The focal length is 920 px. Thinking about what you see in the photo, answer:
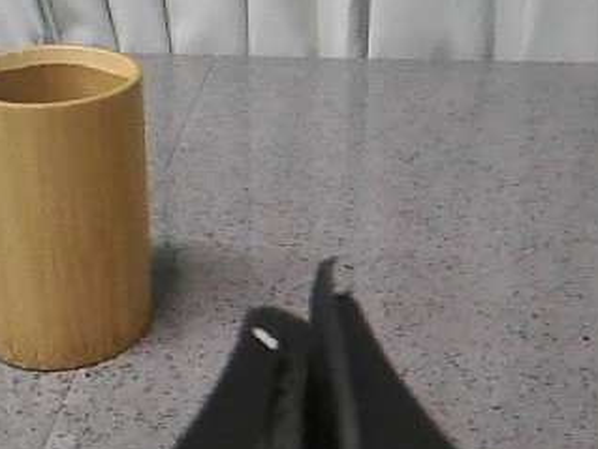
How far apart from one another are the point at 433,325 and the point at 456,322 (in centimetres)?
1.2

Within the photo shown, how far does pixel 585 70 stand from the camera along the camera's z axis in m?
0.805

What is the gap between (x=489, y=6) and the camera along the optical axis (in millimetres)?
814

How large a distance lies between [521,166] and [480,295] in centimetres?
16.9

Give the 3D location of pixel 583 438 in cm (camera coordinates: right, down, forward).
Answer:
(11.7, 8.7, 39.8)

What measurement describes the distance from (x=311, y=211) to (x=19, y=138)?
0.747ft

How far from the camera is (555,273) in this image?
510mm

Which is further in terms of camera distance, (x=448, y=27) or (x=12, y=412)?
(x=448, y=27)

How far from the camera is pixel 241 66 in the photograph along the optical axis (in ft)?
2.652

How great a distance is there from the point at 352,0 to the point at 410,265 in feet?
1.223

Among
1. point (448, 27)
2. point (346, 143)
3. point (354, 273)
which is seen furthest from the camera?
point (448, 27)

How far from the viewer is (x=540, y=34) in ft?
2.665

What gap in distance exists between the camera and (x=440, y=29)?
822mm

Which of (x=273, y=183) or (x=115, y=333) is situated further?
(x=273, y=183)

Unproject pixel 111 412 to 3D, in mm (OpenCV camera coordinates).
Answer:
(-80, 79, 407)

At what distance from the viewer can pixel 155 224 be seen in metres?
0.553

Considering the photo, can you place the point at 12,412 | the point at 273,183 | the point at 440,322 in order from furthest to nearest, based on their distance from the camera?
the point at 273,183
the point at 440,322
the point at 12,412

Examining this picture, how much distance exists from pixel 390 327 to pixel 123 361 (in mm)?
129

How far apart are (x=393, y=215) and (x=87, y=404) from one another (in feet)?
0.760

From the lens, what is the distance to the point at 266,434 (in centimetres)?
8.5

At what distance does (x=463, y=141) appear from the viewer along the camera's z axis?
26.25 inches

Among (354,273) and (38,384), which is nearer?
(38,384)

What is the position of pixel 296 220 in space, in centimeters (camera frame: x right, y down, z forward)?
(-0.2, -0.2, 56.0)
